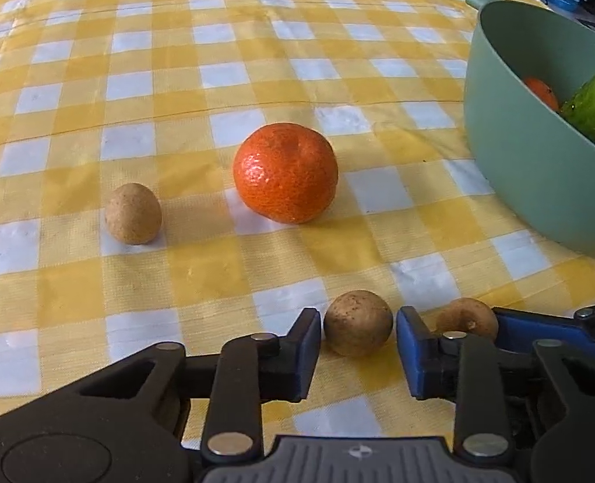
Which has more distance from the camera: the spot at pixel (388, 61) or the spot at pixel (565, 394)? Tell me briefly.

My answer is the spot at pixel (388, 61).

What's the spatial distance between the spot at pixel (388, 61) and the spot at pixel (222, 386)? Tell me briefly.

Roughly 29.0 centimetres.

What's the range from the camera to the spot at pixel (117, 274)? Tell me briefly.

Roughly 17.7 centimetres from the viewpoint.

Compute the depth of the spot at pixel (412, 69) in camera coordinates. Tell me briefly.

30.4 centimetres from the camera.

